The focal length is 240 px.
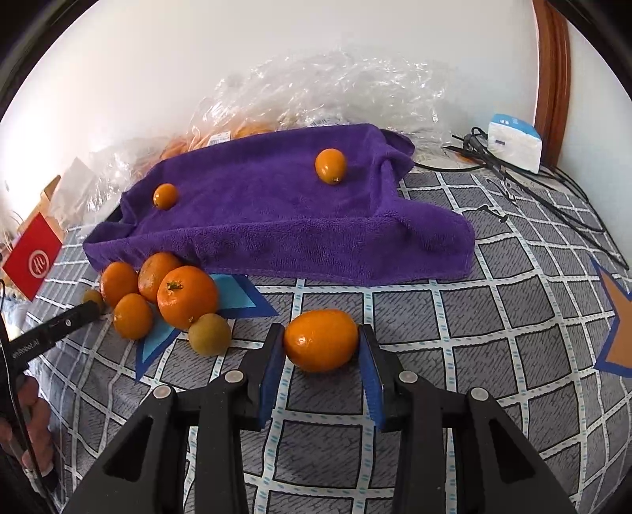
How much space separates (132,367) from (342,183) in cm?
23.8

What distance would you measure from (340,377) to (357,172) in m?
0.199

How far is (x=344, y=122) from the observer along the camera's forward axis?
0.289 metres

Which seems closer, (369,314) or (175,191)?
(369,314)

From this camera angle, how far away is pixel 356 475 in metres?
0.077

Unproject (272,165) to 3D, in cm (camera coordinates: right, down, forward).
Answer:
(-5.9, -12.7, 27.5)

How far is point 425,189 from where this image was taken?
0.210 m

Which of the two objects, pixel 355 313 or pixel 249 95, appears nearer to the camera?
pixel 355 313

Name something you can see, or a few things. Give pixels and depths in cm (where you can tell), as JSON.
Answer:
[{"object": "purple towel", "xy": [276, 221]}, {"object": "oval orange", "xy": [320, 340], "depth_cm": 10.2}]

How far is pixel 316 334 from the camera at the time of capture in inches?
4.06

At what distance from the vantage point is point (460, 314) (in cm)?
12.2

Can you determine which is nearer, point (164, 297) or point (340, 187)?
point (164, 297)

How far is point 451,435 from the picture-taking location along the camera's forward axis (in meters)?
0.082

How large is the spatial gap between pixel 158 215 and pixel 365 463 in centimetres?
31.0

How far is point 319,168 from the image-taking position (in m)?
0.217

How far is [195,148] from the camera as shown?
0.357m

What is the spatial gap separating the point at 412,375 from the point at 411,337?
0.049 metres

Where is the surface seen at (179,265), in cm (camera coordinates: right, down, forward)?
(-10.4, -0.3, 15.8)
